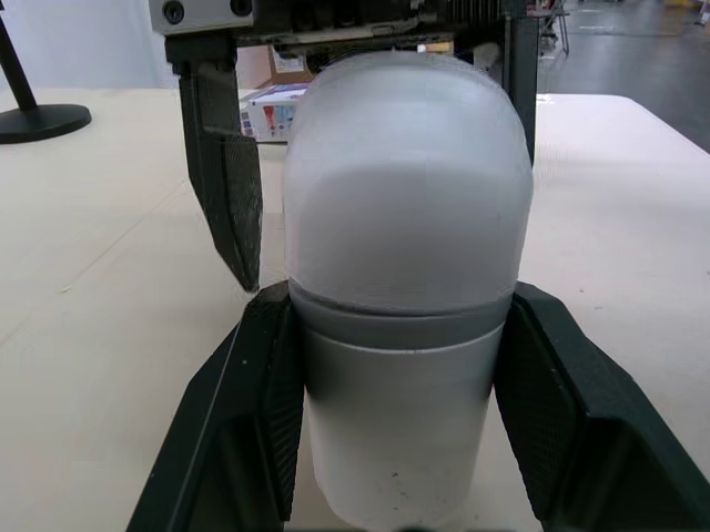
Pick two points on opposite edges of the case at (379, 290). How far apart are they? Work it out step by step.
Real size ≈ 3.8 cm
Edges: (288, 284), (511, 300)
Apparent size = sqrt((511 - 288)^2 + (300 - 284)^2) = 224 px
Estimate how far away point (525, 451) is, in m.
0.075
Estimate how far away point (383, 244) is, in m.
0.064
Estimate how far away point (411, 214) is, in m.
0.063
